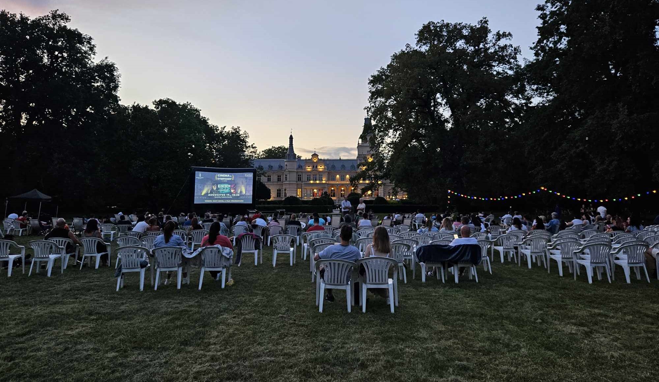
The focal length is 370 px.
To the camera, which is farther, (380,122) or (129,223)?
(380,122)

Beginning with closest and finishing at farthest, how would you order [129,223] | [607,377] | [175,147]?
[607,377] → [129,223] → [175,147]

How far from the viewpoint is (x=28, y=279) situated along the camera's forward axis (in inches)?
247

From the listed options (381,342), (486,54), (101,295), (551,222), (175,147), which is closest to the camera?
(381,342)

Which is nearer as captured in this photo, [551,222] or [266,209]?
[551,222]

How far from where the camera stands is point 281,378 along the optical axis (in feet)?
8.89

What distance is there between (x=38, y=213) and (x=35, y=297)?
704 inches

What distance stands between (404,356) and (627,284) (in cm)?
496

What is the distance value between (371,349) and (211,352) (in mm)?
1403

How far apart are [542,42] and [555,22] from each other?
1.50m

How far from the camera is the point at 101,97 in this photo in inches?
1002

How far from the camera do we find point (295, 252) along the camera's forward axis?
7969 millimetres

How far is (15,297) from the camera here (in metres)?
5.04

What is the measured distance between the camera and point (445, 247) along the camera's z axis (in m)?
6.06

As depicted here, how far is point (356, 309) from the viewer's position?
4566 millimetres

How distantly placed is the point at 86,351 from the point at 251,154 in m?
40.3

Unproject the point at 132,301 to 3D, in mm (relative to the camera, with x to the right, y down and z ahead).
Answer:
(-2646, 1477, 4918)

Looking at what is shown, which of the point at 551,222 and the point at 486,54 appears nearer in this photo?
the point at 551,222

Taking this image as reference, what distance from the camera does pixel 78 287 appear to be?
5.71 meters

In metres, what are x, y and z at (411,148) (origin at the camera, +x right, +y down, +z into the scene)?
(5.20, -2.69, 23.17)

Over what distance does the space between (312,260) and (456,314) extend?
2.90 metres

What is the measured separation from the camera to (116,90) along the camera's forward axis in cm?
2684

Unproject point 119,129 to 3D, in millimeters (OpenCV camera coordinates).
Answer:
(-15708, -4632, 27406)
